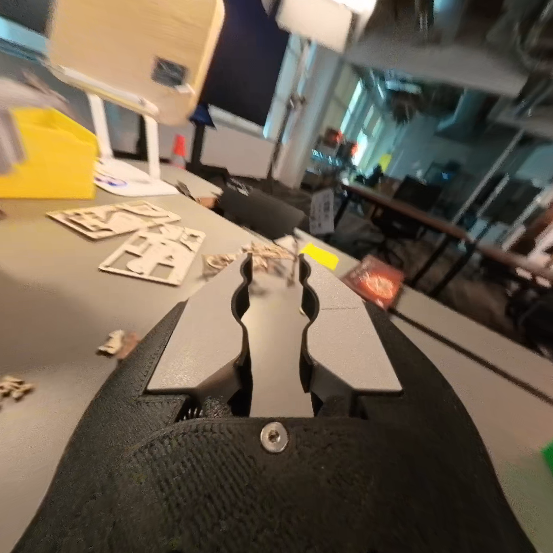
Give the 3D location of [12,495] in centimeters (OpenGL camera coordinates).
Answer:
(-13.5, -11.2, -11.9)

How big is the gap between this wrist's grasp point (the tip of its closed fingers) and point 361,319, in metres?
0.080

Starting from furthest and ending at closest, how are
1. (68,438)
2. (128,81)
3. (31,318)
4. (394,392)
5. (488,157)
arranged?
(488,157), (128,81), (31,318), (68,438), (394,392)

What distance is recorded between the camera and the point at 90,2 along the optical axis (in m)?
0.434

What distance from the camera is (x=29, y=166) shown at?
32.4cm

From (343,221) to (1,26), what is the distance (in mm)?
4104

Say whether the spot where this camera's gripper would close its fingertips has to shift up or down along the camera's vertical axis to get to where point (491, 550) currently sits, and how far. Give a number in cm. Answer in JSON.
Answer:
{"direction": "down", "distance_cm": 5.7}

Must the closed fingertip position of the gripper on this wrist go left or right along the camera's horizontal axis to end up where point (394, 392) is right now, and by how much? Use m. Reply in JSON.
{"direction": "right", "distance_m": 0.032}

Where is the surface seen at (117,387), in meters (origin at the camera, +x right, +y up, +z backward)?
(-0.044, -0.031, -0.064)

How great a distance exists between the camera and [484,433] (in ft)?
0.829

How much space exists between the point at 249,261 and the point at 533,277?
227.2cm

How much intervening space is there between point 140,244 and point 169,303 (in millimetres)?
132

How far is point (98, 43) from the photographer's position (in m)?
0.442

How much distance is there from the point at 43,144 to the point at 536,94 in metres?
5.597

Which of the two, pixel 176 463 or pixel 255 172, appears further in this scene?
pixel 255 172

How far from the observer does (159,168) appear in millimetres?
718

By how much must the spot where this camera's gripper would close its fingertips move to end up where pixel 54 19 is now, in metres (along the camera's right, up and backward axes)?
(-0.433, 0.489, -0.300)

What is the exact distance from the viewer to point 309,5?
0.550m

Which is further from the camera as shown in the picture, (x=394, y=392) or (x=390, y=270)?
(x=390, y=270)

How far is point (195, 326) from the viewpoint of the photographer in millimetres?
83

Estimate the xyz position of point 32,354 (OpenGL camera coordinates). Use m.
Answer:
(-0.184, -0.059, -0.175)

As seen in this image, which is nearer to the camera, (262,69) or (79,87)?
(79,87)

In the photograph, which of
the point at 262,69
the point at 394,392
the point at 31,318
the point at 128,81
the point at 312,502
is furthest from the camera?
the point at 262,69

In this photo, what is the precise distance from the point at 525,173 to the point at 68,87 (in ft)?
23.153

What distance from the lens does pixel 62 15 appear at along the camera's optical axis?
1.473 feet

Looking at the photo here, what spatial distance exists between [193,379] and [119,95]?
56.9 cm

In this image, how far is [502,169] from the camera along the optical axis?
182.25 inches
